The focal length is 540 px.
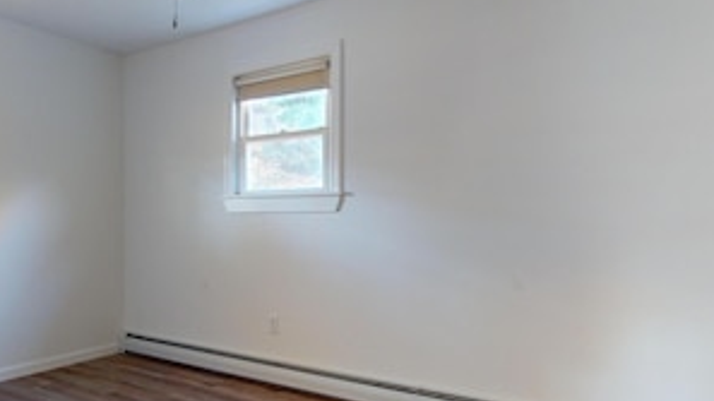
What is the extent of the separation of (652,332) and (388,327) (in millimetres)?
1290

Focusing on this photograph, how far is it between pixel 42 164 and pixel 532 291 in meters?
3.48

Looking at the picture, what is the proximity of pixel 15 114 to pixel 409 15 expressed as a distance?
2786mm

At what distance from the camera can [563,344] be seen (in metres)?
3.04

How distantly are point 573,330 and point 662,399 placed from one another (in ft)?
1.52

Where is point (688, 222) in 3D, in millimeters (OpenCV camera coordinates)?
(1413, 139, 2903)

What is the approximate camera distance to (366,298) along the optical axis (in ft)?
11.6

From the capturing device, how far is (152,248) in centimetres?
442

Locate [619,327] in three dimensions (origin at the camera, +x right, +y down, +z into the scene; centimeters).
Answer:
(120, 65, 296)

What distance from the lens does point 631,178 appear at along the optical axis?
3.02 m

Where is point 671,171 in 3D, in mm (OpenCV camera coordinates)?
(1353, -89, 2956)

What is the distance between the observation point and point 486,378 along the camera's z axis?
10.4 feet

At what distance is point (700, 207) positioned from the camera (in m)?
2.90

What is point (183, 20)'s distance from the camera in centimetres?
400

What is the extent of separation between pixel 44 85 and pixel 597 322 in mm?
3968

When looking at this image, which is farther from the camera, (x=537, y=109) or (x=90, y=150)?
(x=90, y=150)

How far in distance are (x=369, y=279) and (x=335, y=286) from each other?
247 millimetres

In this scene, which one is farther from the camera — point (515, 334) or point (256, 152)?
point (256, 152)

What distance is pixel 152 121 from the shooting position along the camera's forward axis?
14.7 feet

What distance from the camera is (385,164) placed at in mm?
3562

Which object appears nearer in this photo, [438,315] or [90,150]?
[438,315]
